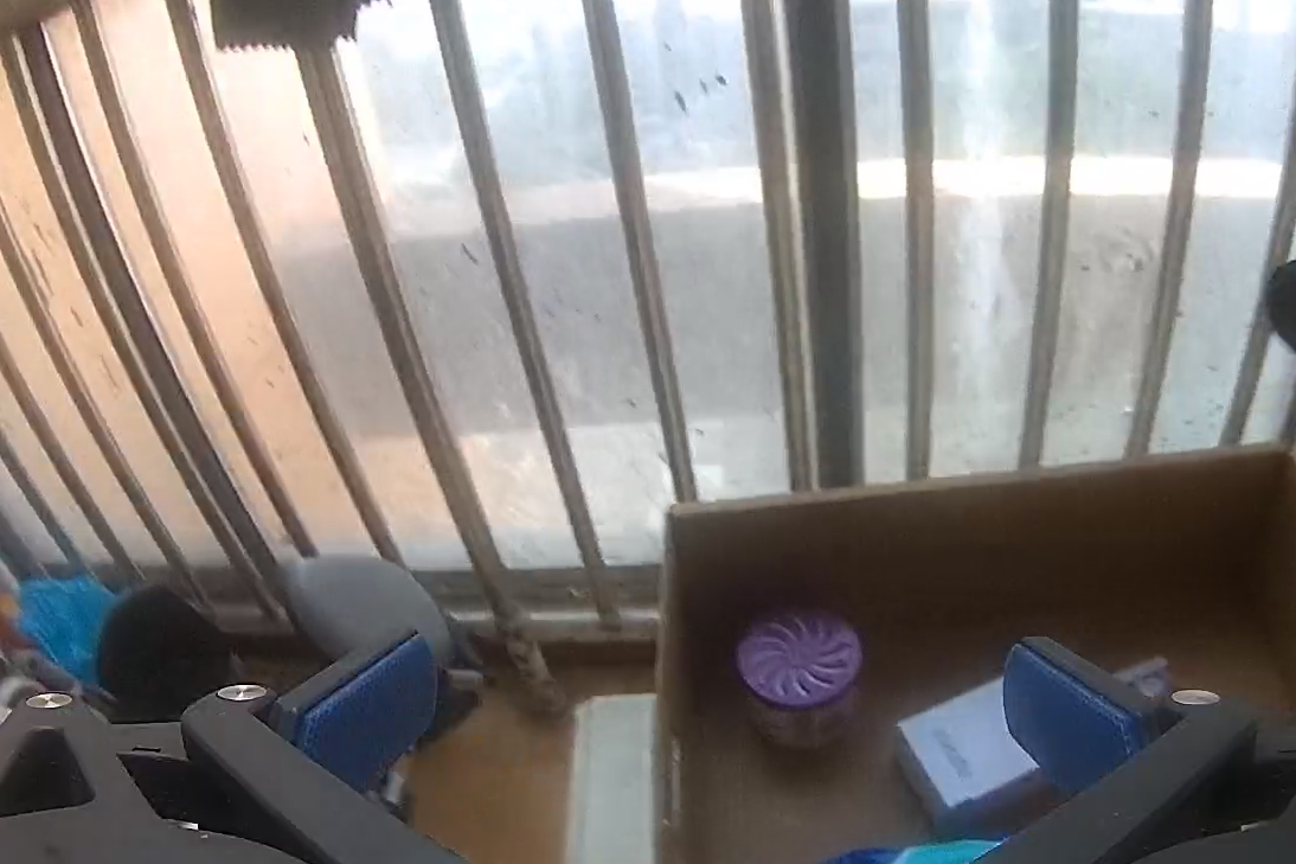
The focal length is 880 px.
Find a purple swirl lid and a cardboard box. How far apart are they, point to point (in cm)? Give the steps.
Purple swirl lid: at (807, 656), depth ≈ 45.0 cm
Cardboard box: at (1214, 564), depth ≈ 48.3 cm
Difference in the image plane ≈ 26.6 cm
Depth difference = 48.3 - 45.0 = 3.3 cm
Straight-line distance = sqrt(difference in the image plane^2 + depth difference^2) = sqrt(26.6^2 + 3.3^2) = 26.8 cm
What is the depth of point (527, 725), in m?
1.038
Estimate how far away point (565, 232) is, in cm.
72.7
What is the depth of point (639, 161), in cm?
68.0
